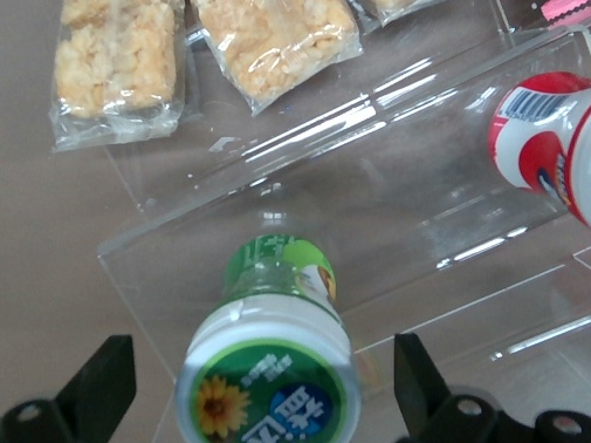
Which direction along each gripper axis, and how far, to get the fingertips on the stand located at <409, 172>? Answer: right 0.074 m / up 0.046 m / forward 0.111 m
